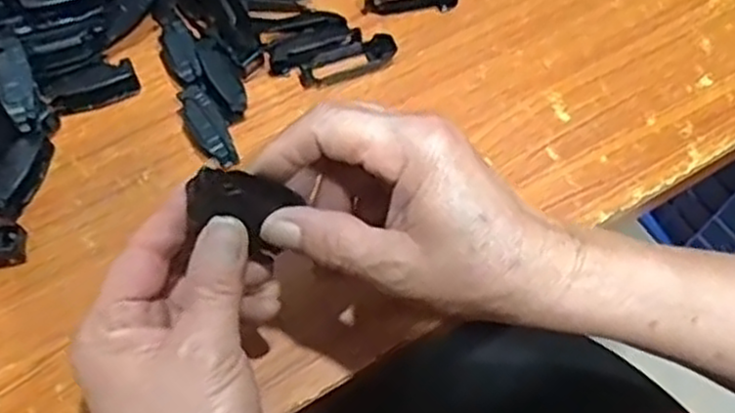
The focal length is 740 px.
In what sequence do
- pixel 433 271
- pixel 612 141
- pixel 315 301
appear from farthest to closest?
1. pixel 612 141
2. pixel 315 301
3. pixel 433 271

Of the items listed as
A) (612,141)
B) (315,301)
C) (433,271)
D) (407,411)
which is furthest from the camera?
(407,411)

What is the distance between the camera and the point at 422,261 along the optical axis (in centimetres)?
28.1

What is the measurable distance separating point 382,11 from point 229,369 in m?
0.26

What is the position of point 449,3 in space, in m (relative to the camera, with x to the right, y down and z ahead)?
(0.050, -0.124, 0.457)

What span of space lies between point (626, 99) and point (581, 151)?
0.04m

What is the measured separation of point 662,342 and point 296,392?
168mm

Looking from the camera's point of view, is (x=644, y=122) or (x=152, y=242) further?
(x=644, y=122)

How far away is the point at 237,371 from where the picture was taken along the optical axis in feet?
0.95

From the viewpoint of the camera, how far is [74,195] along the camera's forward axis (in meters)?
0.40

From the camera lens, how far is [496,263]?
281 mm

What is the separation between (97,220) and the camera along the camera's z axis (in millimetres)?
396

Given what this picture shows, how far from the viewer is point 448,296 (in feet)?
0.94

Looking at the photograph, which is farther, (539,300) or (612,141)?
(612,141)

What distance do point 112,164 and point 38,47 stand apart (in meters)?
0.07

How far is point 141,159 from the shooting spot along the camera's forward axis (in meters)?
0.41

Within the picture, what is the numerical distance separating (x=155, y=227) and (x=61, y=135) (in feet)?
0.49

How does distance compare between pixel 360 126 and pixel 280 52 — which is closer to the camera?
pixel 360 126

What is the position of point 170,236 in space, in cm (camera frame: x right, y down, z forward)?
(-8.1, 1.3, 30.9)

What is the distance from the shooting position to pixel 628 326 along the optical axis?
29.2 centimetres

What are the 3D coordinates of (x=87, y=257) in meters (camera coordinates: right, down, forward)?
(-0.144, 0.026, 0.388)

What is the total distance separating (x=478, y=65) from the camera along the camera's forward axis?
0.44 m

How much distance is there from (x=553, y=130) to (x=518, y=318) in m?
0.16
